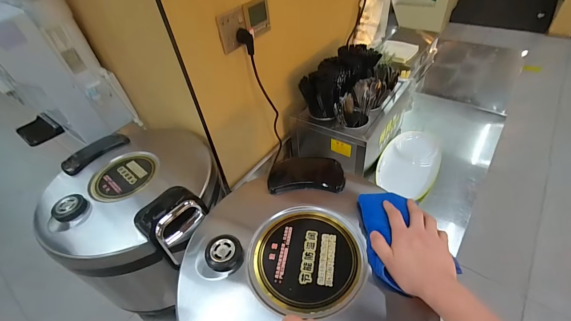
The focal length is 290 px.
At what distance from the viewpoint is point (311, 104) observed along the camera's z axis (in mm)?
934

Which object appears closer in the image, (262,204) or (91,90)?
(262,204)

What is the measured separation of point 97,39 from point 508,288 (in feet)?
6.653

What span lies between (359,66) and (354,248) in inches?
27.01

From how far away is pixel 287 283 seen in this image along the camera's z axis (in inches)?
17.97

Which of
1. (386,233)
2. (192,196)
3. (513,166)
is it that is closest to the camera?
(386,233)

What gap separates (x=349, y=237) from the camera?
1.648 ft

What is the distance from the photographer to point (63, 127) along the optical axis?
1.026 meters

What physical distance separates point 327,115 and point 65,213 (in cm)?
73.4

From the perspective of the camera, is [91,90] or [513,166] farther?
[513,166]

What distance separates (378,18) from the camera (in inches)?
48.31

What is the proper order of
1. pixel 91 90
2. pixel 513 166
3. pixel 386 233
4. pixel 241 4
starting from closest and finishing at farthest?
pixel 386 233
pixel 241 4
pixel 91 90
pixel 513 166

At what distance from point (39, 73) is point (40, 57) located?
4.2 centimetres

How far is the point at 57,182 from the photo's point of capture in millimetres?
706

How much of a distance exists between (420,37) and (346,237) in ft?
5.670

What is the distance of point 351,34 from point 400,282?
105.3 cm

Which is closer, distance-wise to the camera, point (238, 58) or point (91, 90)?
point (238, 58)

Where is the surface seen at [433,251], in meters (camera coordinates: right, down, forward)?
(0.228, 0.140, 0.442)

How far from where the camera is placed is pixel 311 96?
35.91 inches

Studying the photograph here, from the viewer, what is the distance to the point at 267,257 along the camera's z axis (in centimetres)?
49.0

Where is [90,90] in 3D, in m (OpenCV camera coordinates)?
(-0.580, -0.209, 0.852)

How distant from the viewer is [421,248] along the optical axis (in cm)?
43.9

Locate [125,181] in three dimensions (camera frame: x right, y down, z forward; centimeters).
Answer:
(-37.2, 4.8, 66.8)
